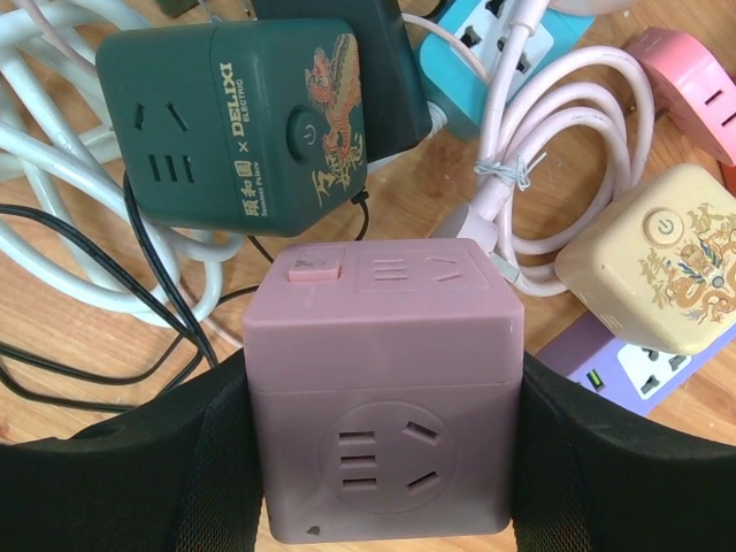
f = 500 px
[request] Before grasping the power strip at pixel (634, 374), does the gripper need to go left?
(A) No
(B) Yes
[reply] (A)
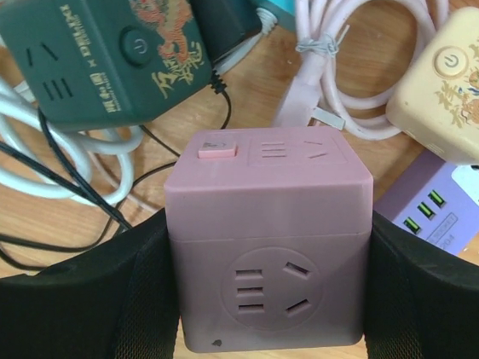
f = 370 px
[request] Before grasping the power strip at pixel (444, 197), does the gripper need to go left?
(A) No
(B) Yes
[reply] (A)
